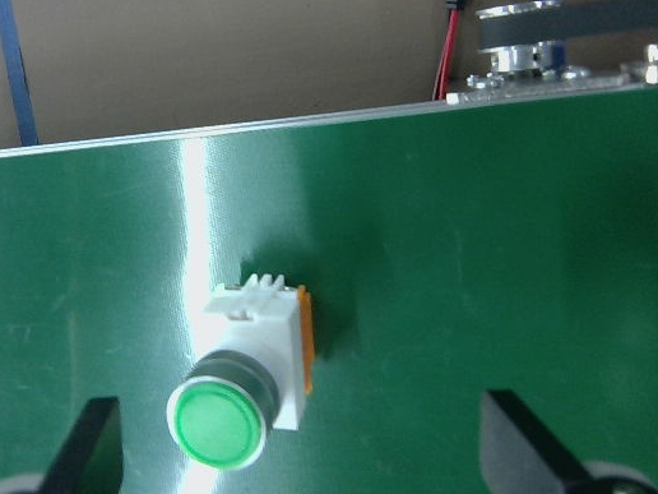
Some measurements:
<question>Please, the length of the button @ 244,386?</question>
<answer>Approx. 6.1 cm</answer>
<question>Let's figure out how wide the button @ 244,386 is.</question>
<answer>Approx. 3.7 cm</answer>
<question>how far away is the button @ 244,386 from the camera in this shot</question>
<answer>Approx. 17.2 cm</answer>
